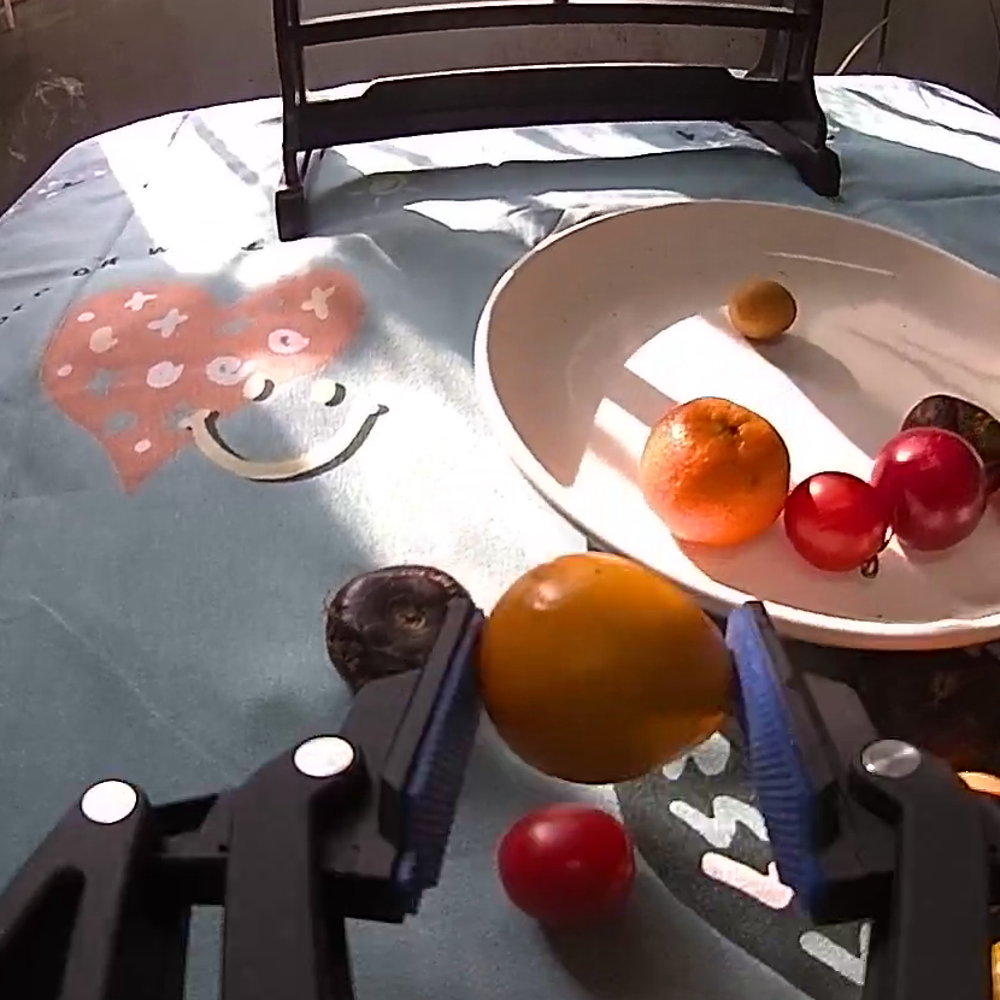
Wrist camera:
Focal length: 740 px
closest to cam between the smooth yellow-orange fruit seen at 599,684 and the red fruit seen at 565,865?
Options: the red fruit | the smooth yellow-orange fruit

the smooth yellow-orange fruit

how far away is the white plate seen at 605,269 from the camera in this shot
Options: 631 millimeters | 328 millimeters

328 millimeters

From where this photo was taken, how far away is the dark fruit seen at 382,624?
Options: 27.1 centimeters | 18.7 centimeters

18.7 centimeters

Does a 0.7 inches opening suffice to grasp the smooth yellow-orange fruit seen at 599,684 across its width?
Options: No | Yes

No

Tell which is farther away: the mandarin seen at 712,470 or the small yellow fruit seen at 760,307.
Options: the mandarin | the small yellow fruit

the small yellow fruit

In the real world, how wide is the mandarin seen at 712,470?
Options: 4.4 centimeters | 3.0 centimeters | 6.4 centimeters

4.4 centimeters

